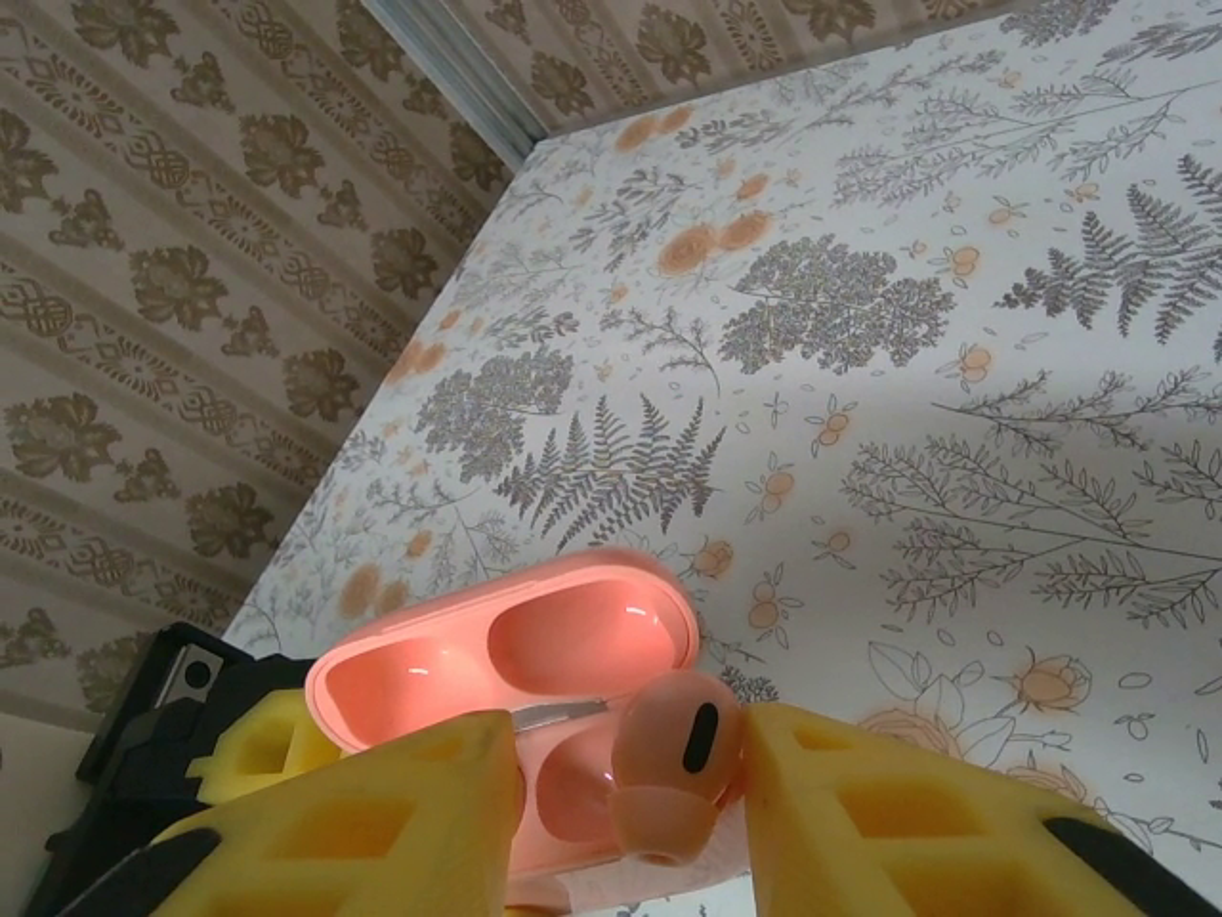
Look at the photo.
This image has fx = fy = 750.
Input: Would you mind estimating how wide the coral earbud is?
[a] 1.1 inches
[b] 0.6 inches
Output: b
Input: Along its longest axis, how long is the coral earbud?
[a] 0.9 inches
[b] 1.9 inches
[c] 4.0 inches
Output: a
Input: How far into the scene is the coral earbud, counting from the camera?
[a] 3.4 inches
[b] 1.7 inches
[c] 0.4 inches
[d] 0.9 inches
Output: a
